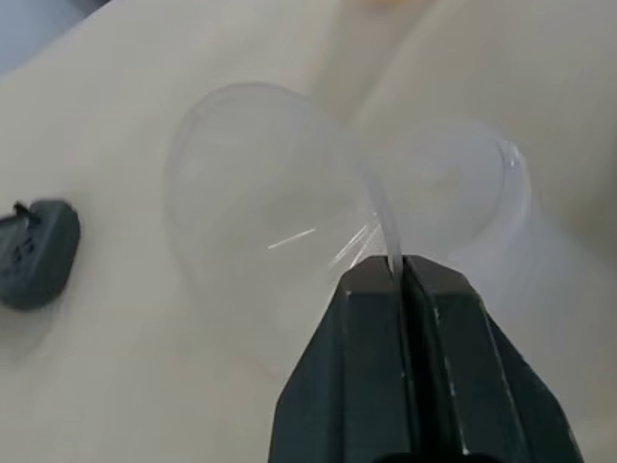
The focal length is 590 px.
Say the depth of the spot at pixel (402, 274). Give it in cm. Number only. 8.8
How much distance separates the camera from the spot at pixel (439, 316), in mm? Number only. 70
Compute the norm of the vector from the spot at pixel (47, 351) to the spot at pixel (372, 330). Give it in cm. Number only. 45.0
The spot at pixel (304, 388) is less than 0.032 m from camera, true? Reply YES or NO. NO.
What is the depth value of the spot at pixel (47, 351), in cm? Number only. 46.0
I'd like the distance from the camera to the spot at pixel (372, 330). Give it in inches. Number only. 2.7
